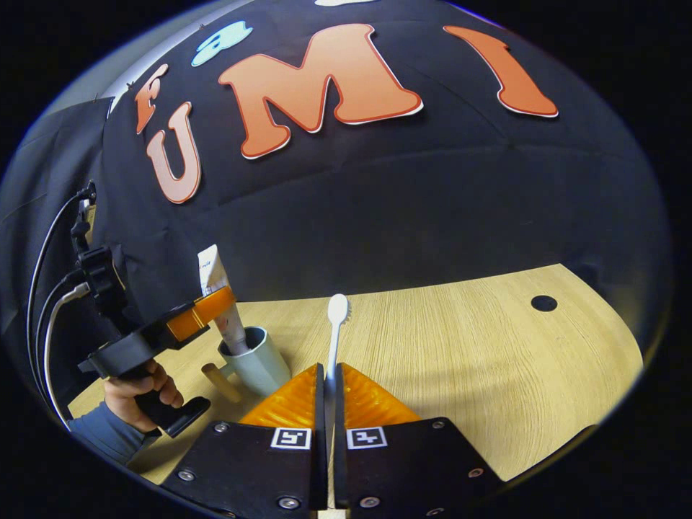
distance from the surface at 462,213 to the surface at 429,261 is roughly 12.6 centimeters
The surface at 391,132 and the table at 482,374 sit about 41.8 centimeters from each other.
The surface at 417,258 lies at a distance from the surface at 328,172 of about 24.9 centimeters.
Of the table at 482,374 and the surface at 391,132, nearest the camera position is the table at 482,374.
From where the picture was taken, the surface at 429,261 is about 43.6 centimeters away.
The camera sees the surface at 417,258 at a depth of 44.0 centimeters.
